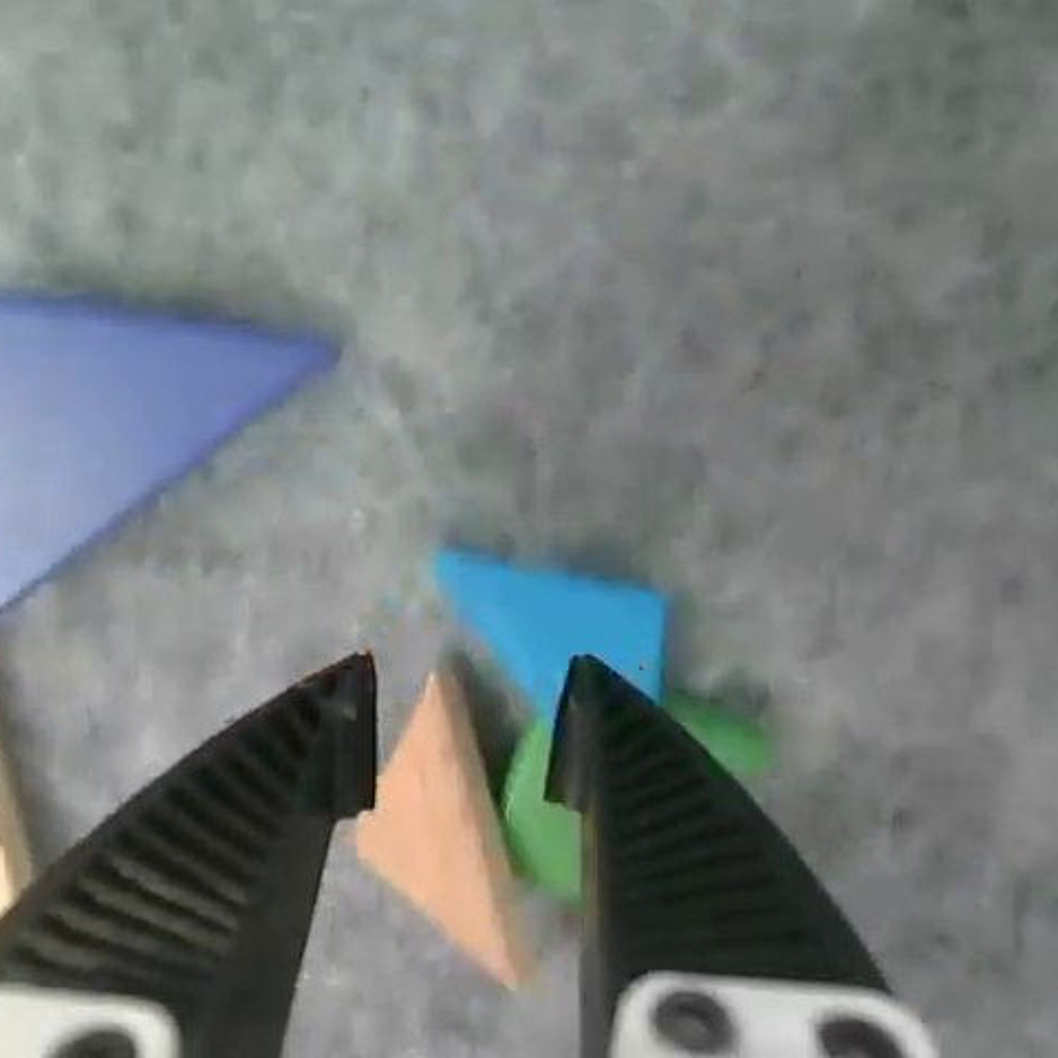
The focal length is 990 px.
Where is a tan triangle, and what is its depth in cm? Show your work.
Location: (439, 827)
Edges: (361, 860), (499, 823)
Apparent span = √((499 - 361)² + (860 - 823)²) = 143 px
Actual span ≈ 2.3 cm
Distance = focal length · actual span / apparent span = 990 · 2.3 / 143 = 15.9 cm
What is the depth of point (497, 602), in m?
0.142
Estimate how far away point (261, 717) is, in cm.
11.0
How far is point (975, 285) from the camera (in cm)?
14.0
